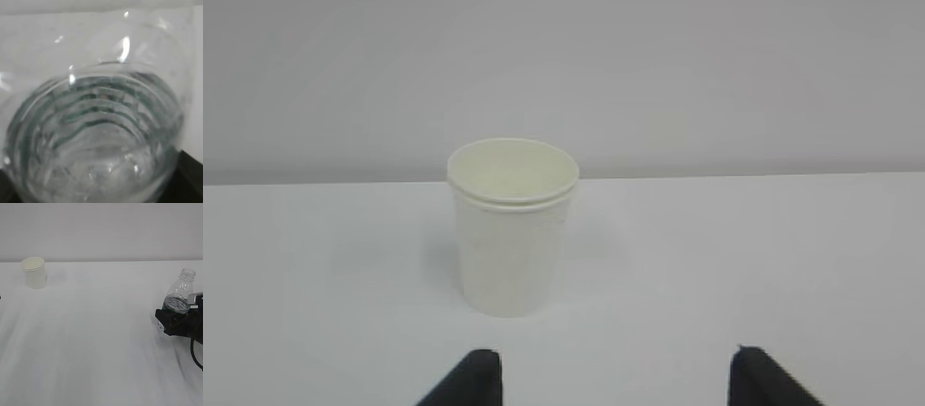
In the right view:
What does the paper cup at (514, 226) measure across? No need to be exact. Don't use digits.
six centimetres
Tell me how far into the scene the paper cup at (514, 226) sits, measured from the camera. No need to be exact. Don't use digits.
thirty-two centimetres
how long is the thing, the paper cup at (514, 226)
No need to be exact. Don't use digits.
ten centimetres
